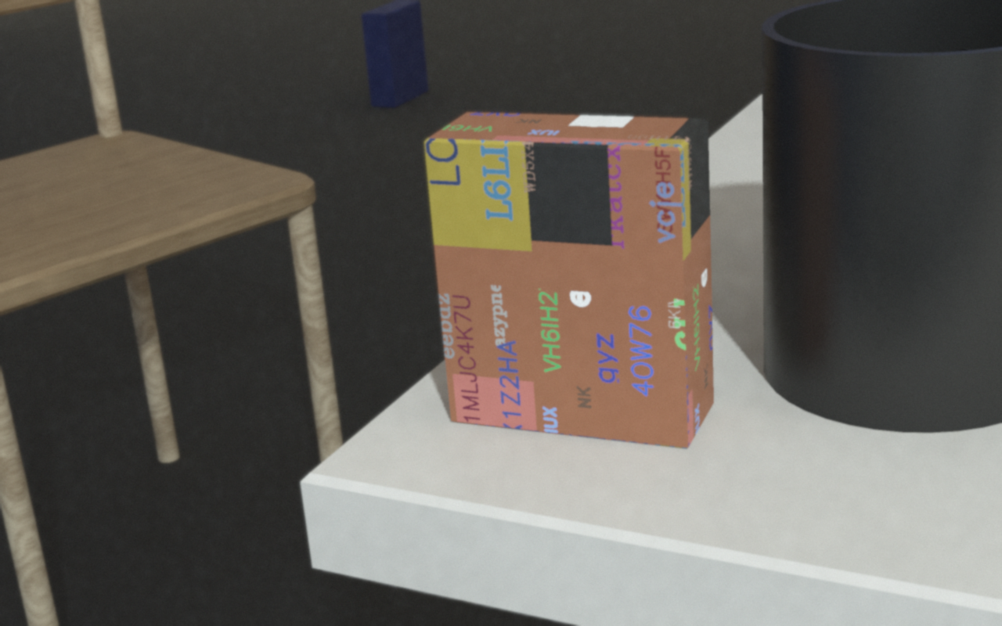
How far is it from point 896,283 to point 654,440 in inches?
2.87

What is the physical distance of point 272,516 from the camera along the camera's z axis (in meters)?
1.828

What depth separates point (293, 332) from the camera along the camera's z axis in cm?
238.4

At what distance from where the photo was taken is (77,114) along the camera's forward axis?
3.944 m

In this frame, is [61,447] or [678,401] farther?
[61,447]

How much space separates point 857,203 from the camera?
35.6 centimetres

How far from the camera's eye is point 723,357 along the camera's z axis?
425 millimetres

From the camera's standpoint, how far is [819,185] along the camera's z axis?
36.2 centimetres

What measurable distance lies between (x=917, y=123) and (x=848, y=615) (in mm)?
116

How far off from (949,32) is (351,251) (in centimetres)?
236.7

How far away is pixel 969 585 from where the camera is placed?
308mm

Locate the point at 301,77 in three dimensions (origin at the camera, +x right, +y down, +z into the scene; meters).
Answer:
(-0.573, -0.679, 4.173)

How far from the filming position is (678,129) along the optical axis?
1.175 feet

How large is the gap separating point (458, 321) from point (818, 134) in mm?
104

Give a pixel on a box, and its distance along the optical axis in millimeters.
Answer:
[575,273], 366 millimeters

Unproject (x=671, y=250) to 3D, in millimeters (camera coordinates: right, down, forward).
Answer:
(42, -15, 354)

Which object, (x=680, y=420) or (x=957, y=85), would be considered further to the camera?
(x=680, y=420)

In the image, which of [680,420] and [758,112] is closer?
[680,420]
